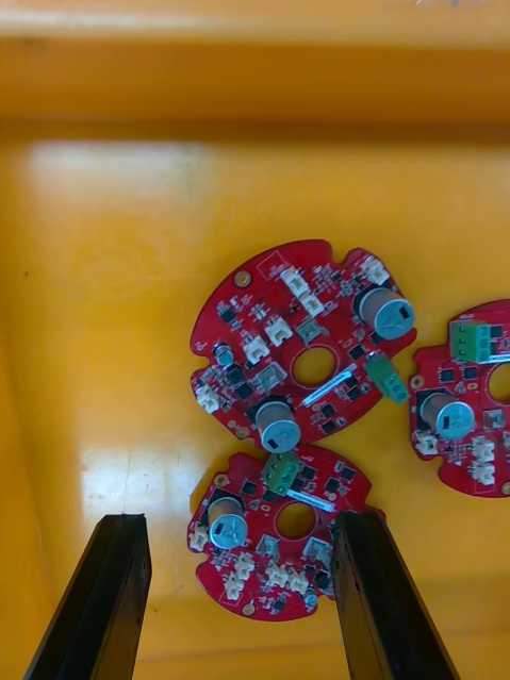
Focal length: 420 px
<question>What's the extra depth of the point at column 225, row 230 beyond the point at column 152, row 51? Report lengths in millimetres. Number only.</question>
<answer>68</answer>
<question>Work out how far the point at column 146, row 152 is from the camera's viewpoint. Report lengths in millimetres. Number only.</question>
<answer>149</answer>
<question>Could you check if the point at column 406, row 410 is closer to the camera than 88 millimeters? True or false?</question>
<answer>false</answer>
